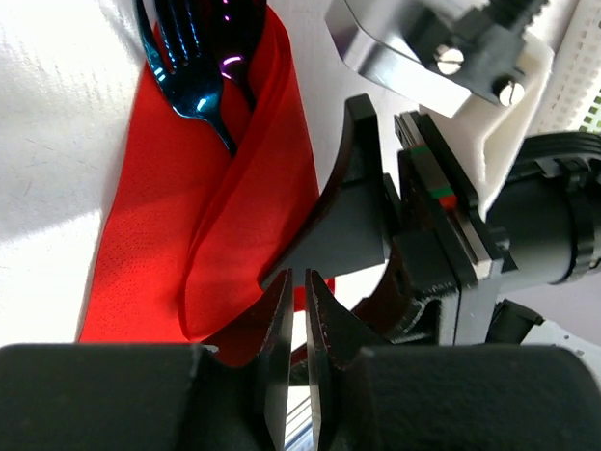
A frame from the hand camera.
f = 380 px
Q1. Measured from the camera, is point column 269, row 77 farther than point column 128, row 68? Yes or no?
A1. Yes.

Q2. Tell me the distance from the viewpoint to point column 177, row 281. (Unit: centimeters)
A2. Approximately 19.1 cm.

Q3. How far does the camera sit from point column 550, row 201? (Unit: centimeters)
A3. It's roughly 14.4 cm from the lens.

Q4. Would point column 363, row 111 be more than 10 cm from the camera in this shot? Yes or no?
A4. Yes.

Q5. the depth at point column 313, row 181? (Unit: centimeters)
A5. Somewhere near 20.6 cm.

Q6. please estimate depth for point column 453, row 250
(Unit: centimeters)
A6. 11.8 cm or so.

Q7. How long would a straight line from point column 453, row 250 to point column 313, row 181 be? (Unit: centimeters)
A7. Approximately 10.3 cm.

